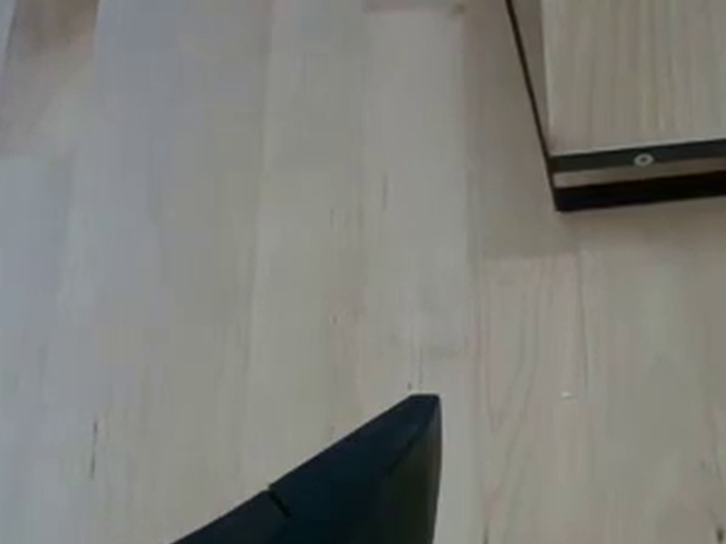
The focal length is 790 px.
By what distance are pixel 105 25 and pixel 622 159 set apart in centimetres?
28.0

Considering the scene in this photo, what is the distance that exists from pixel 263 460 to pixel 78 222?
148 millimetres

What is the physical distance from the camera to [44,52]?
0.438 metres

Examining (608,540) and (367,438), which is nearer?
(367,438)

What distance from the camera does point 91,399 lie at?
1.190ft

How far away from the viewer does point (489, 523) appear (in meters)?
0.289

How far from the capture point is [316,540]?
0.067m

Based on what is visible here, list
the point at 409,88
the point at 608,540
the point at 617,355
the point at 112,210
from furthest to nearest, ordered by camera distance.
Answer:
the point at 112,210 → the point at 409,88 → the point at 617,355 → the point at 608,540

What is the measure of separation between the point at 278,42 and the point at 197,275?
0.392 feet

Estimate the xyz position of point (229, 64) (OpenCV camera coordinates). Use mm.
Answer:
(-61, -99, 400)

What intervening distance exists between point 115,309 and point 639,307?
0.228 metres

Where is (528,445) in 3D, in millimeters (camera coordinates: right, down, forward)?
(63, 67, 294)

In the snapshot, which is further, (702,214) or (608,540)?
(702,214)

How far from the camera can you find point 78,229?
0.394 metres

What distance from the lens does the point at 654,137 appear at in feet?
0.889

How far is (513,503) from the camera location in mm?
289

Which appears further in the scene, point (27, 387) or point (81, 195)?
point (81, 195)

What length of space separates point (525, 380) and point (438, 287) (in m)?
0.054

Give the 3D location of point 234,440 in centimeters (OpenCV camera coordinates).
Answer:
(-5.0, 6.9, 33.5)

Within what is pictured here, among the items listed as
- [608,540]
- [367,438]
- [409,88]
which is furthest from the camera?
[409,88]

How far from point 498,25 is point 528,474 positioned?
0.668 feet

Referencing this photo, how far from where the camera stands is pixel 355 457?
0.085 meters

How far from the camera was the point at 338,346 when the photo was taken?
1.095ft
